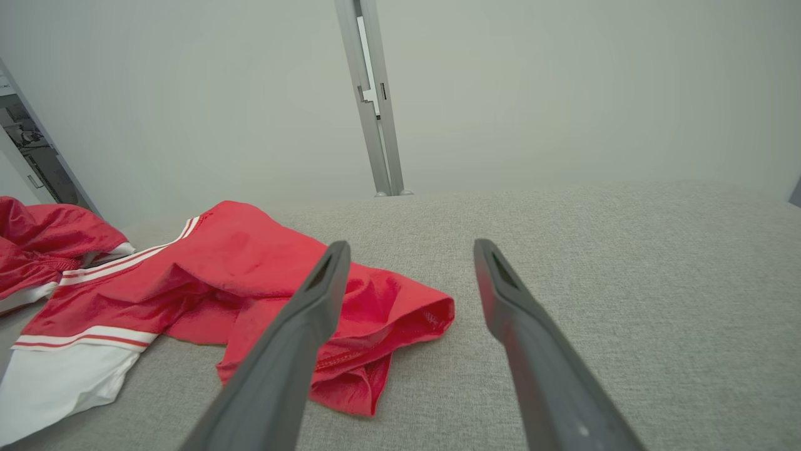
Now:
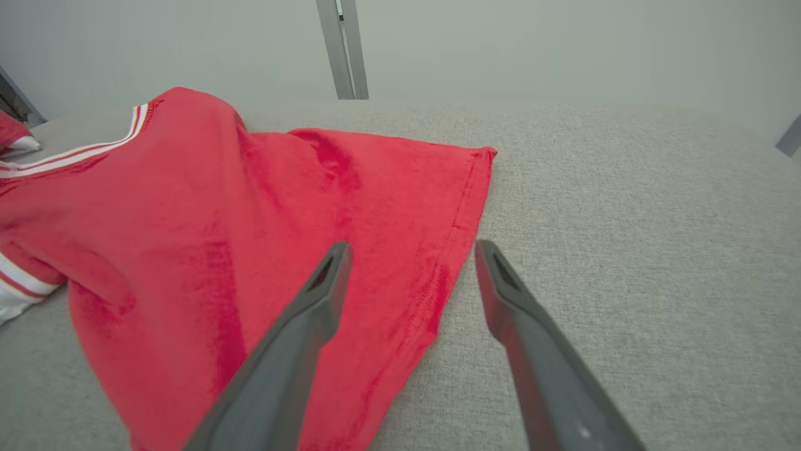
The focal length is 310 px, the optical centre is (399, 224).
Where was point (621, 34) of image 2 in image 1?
[624, 120]
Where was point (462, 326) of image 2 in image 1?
hidden
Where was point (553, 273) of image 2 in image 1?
[645, 339]
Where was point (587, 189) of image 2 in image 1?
[648, 261]
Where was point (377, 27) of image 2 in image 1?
[410, 132]
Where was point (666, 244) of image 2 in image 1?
[733, 304]
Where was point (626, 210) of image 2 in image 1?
[688, 277]
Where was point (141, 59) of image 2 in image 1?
[203, 167]
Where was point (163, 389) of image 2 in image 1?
out of view
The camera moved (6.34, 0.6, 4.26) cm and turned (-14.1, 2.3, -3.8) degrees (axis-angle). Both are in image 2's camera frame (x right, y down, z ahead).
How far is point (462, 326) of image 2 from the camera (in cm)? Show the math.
In image 1: hidden, so can't triangulate
Depth by eye ≈ 16.5 cm
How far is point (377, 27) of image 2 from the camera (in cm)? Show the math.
In image 1: (410, 132)
Lens distortion: small
Corrected for the turn = (410, 132) rotated by (14.1, -2.3, 3.8) degrees = (408, 41)
Parallax in x = 408 - 377 = 31 px
Pixels from centre = 408 - 399 = 9 px
Depth = (focal length * move right - pixels from centre * move ahead) / parallax = (310 * 6.34 - 9 * 4.26) / 31 = (1965.4 - 38.34) / 31 = 1927.06 / 31 = 62.2 cm
